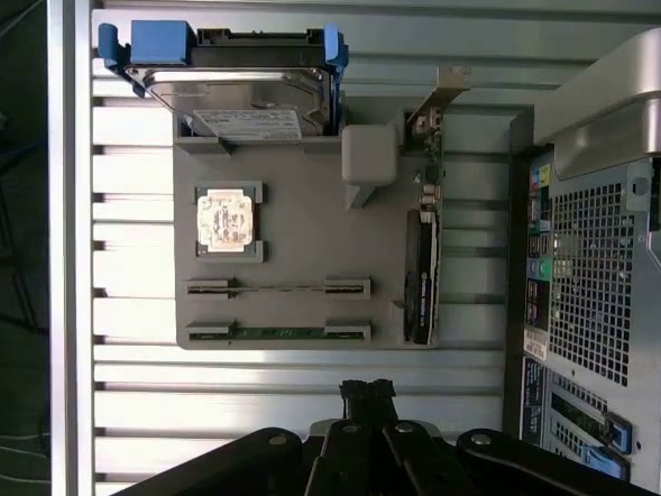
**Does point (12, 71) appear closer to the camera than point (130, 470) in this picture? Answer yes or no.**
No

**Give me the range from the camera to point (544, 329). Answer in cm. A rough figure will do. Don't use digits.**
Thirty-two centimetres

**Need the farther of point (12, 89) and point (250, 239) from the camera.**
Point (12, 89)

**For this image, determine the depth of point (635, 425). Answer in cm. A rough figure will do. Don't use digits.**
Twenty-two centimetres

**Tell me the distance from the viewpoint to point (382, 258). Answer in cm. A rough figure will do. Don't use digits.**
Thirty-six centimetres

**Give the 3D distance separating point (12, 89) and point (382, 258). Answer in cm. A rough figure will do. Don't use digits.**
One hundred twenty-six centimetres

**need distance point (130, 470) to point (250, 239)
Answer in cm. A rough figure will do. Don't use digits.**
Twenty-three centimetres

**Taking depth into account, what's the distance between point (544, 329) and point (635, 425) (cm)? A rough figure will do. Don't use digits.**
Ten centimetres

